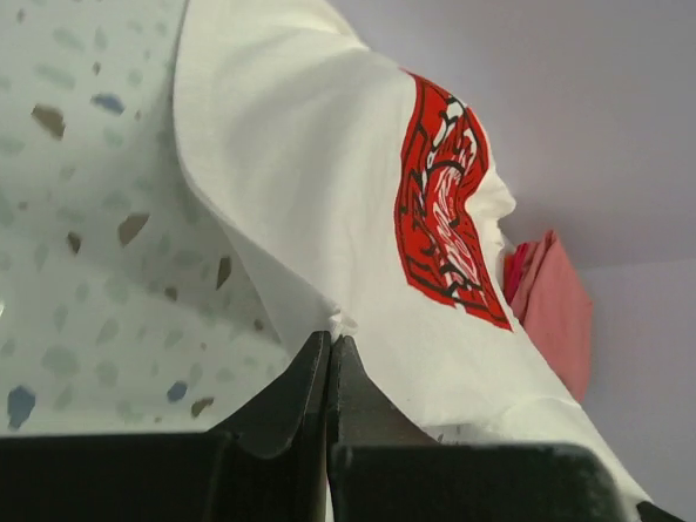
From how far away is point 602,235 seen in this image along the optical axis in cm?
83.6

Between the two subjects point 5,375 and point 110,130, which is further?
point 110,130

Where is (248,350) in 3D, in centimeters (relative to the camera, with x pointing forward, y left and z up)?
(35.3, 7.7, -6.9)

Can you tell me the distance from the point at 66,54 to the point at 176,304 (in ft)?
0.541

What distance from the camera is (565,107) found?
563 mm

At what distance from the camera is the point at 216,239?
342mm

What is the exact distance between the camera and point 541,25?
46.7 cm

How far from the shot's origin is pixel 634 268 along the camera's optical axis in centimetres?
91.3

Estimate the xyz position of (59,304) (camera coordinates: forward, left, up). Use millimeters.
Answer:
(256, 161, -24)

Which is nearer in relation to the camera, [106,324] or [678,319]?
[106,324]

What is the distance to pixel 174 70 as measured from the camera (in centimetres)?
32.9

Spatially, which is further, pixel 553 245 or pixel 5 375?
pixel 553 245

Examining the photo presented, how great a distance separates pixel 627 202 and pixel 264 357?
657 millimetres

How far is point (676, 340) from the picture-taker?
0.820 metres

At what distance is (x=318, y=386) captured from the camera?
0.099 m

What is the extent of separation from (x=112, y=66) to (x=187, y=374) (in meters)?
0.207

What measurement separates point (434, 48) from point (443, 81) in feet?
0.166

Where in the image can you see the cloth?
(316, 170)
